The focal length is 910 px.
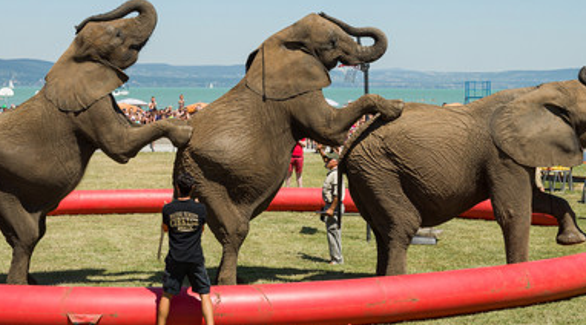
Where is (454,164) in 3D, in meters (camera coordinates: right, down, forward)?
(1.98, 0.03, 11.23)

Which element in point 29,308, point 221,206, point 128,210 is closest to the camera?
point 29,308

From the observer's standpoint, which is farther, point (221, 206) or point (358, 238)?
point (358, 238)

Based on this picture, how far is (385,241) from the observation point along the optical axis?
11.5m

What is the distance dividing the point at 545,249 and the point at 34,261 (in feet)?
27.3

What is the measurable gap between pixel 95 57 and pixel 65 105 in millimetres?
710

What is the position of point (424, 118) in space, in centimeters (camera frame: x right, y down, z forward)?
(162, -54, 1136)

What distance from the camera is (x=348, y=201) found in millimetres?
18311

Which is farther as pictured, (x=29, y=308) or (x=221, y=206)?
(x=221, y=206)

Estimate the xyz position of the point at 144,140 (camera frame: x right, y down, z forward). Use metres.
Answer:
(-1.77, -0.27, 10.81)

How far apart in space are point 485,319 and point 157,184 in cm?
1637

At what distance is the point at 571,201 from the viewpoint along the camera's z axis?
72.9 feet

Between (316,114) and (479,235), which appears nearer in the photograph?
(316,114)

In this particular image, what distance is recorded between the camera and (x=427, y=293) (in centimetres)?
993

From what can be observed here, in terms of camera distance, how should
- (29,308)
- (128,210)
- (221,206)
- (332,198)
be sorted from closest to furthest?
(29,308), (221,206), (332,198), (128,210)

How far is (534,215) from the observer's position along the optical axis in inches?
726

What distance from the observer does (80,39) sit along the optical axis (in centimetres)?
1101

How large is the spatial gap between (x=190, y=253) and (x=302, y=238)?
7.57 m

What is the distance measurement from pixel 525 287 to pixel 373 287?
1.99 meters

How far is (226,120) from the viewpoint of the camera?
1099 cm

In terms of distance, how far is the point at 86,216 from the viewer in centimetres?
1881

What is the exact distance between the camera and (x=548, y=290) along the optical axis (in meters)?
10.8

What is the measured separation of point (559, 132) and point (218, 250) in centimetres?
628
